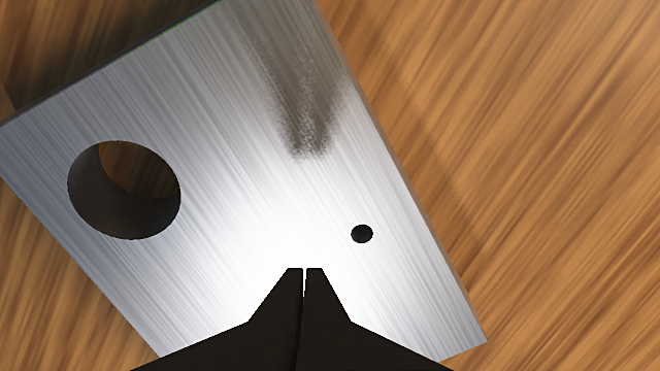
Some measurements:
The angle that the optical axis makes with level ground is 64 degrees.
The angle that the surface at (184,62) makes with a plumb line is 90 degrees.
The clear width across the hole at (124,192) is 4 centimetres.
